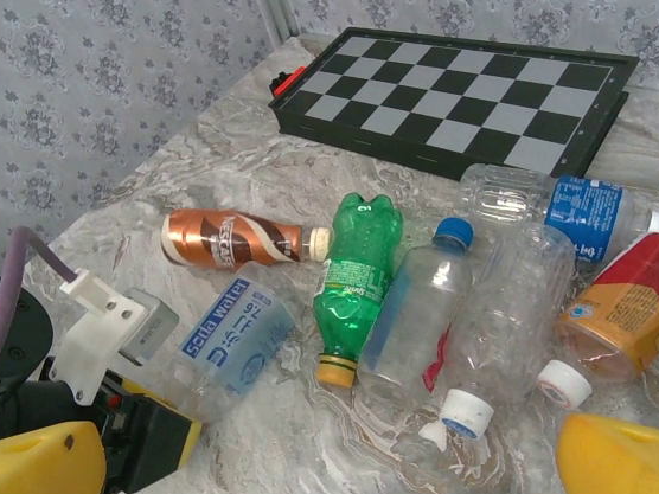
Which direction, right or left from the camera's perspective, does the green bottle located at 356,277 travel if someone pushes it directly toward the blue-labelled bottle located at 222,357? Format: JSON
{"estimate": "left"}
Laying a cloth over one half of the frame, right or left, which half leaves the white cap located at 467,414 covered? Format: JSON
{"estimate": "right"}
Suppose the blue-labelled bottle located at 222,357 gets packed so it sits right over the white cap located at 467,414. In the photo, does the blue-labelled bottle located at 222,357 move left or right? Format: JSON
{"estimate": "right"}
